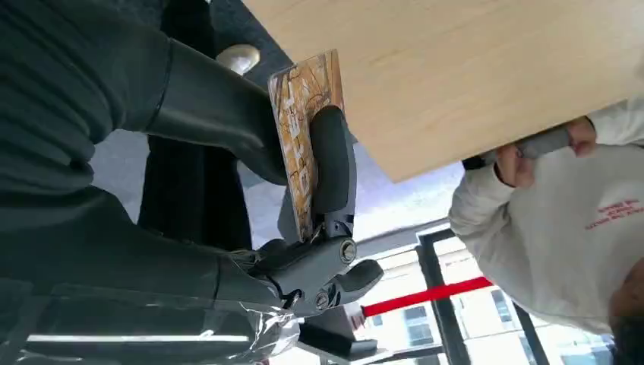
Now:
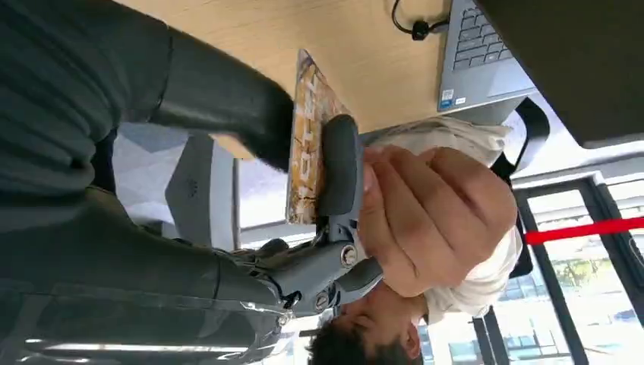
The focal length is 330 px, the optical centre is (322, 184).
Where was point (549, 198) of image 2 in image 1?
out of view
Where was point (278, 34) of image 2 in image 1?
[493, 29]
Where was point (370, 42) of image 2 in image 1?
[600, 16]
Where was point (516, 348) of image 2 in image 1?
out of view
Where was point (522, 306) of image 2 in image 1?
out of view
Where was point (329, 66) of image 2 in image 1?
[536, 57]
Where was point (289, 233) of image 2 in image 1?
[379, 250]
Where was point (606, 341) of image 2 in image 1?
out of view
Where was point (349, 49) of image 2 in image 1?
[569, 31]
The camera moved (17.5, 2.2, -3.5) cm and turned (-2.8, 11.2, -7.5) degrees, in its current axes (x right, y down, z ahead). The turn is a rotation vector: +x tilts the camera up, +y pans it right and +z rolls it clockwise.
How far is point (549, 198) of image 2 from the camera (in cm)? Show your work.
Match in image 1: out of view, so can't triangulate
Depth ≈ 291.8 cm
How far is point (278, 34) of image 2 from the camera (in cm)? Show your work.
Match in image 1: (493, 29)
Lens distortion: small
Without the rotation = (493, 29) rotated by (2.8, -11.2, 7.5) degrees = (439, 41)
Parallax in x = 439 - 278 = 161 px
Pixels from centre = 439 - 322 = 117 px
Depth = (focal length × move right - pixels from centre × move ahead) / parallax = (330 × 17.5 - 117 × (-3.5)) / 161 = (5775 - (-409.5)) / 161 = 6184.5 / 161 = 38.4 cm
